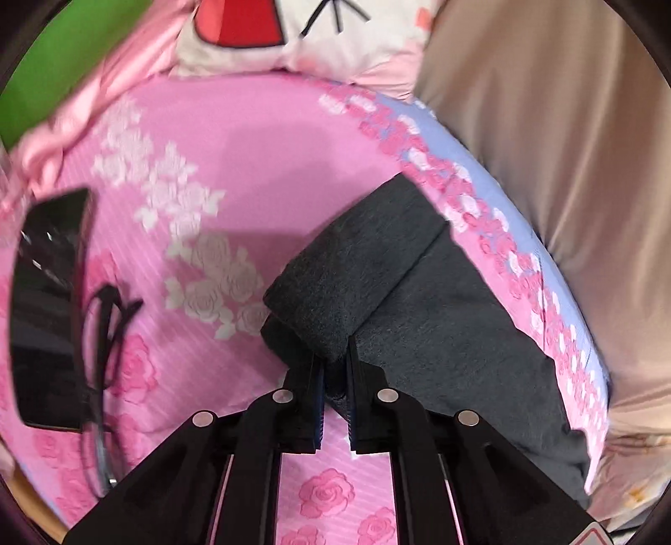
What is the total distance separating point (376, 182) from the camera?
0.215m

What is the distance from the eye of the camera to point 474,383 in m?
0.164

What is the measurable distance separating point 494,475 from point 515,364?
0.195m

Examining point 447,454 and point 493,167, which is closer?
point 447,454

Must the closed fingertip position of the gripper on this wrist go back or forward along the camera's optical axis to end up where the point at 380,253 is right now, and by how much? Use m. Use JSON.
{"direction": "forward", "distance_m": 0.025}

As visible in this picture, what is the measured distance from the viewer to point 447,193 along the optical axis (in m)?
0.266

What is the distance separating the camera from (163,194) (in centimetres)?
13.1

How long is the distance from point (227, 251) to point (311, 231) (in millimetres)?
56

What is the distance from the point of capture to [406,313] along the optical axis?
15.6cm

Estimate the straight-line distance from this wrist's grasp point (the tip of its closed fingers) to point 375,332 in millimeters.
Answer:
27

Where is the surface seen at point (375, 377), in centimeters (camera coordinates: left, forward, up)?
(-1.4, 8.6, -3.4)

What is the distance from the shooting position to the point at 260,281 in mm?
141

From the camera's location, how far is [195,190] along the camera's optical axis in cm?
14.2

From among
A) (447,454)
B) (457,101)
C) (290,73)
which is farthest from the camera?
(457,101)

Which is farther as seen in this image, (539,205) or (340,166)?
(539,205)

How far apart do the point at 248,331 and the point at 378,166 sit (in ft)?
0.614

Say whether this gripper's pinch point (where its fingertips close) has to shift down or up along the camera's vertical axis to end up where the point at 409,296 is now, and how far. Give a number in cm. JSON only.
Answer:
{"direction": "up", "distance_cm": 2.5}

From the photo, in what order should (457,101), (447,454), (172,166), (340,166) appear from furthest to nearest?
(457,101) → (340,166) → (172,166) → (447,454)

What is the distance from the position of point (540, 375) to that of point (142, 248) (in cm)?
36.1

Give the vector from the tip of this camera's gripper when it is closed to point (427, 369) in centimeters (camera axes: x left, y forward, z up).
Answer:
(-5.8, 2.1, -2.1)

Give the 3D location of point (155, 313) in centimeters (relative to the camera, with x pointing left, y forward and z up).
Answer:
(9.3, 10.9, -1.6)

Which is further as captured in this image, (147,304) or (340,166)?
(340,166)

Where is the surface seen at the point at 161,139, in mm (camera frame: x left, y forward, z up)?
(132, 142, 108)

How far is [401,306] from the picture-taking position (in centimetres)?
15.6

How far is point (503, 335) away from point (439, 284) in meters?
0.089

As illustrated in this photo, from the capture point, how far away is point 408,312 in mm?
157

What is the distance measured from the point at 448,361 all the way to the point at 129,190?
0.243m
